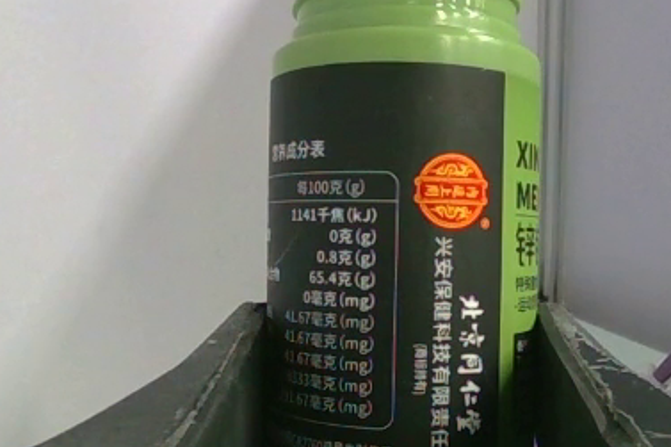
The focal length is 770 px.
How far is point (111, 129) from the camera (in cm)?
65.5
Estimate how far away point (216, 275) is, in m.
0.752
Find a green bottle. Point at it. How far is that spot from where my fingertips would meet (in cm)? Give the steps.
Where the fingertips would meet: at (411, 327), depth ≈ 14.9 cm
Green bottle: at (406, 72), depth ≈ 11.9 cm
Forward = object depth - fingertip depth = 11.9 - 14.9 = -3.0 cm
Right of the fingertips ≈ 0.0 cm
Down from the fingertips ≈ -4.3 cm
Distance = √(forward² + right² + down²) = √((-3.0)² + 0.0² + (-4.3)²) = 5.2 cm
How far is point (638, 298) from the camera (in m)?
1.002
